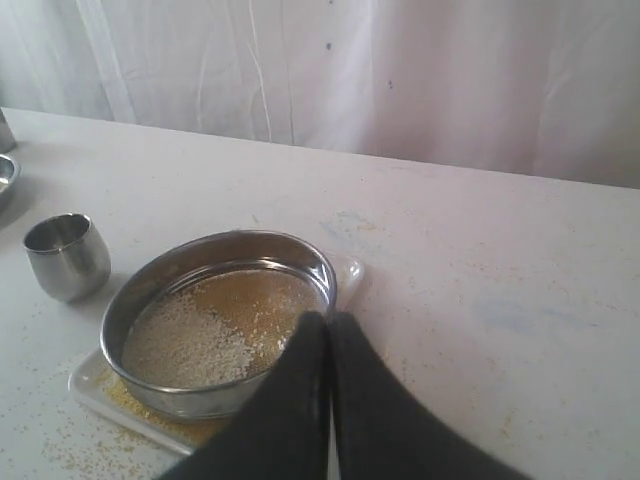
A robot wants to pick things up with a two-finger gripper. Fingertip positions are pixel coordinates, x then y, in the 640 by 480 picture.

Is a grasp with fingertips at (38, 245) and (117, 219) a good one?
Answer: No

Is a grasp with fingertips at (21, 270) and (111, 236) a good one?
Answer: Yes

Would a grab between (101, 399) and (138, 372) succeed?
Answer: Yes

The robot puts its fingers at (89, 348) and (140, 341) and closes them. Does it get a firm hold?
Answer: Yes

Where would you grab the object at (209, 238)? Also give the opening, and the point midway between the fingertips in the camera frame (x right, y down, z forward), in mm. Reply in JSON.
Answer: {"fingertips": [[97, 348], [131, 340]], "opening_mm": 29, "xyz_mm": [-182, 110, 441]}

